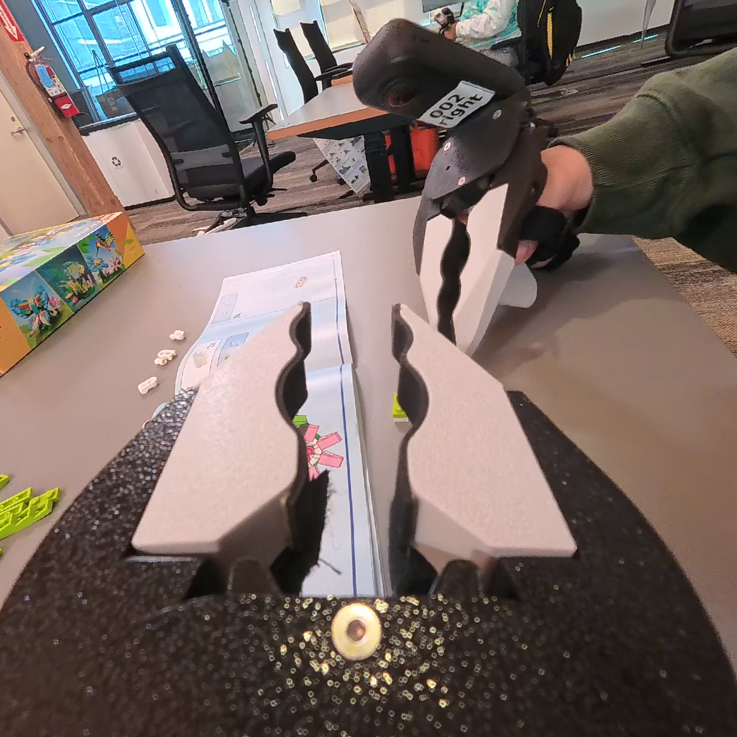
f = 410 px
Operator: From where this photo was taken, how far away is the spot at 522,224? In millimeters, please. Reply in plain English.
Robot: Relative to the camera, the spot at 522,224 sits at a depth of 228 millimeters.
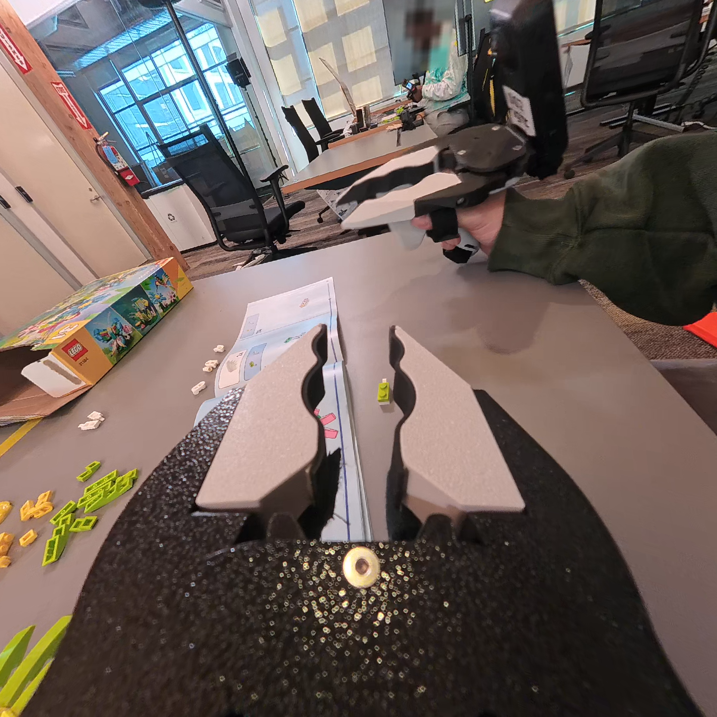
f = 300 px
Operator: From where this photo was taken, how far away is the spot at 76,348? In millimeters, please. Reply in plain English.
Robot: Relative to the camera, the spot at 76,348 sits at a depth of 360 millimeters.
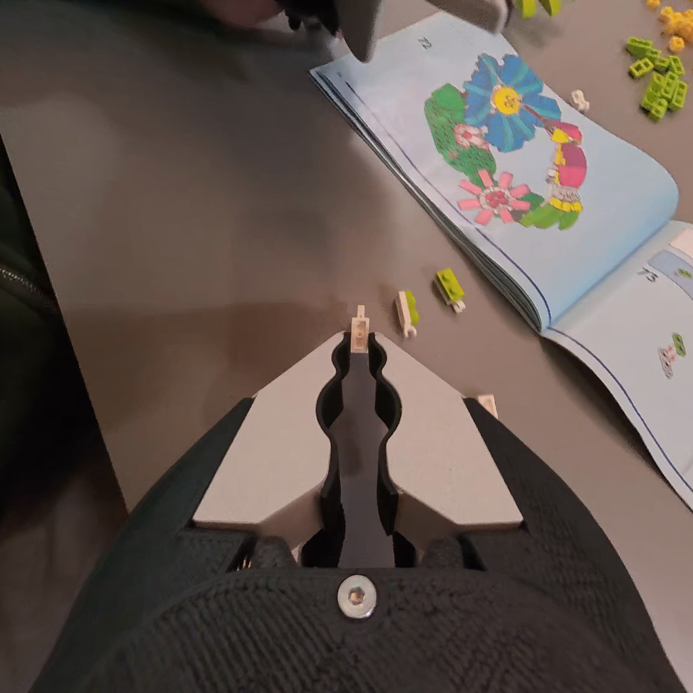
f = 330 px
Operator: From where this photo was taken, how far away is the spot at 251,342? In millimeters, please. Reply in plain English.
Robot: Relative to the camera, the spot at 251,342 sits at a depth of 155 millimeters.
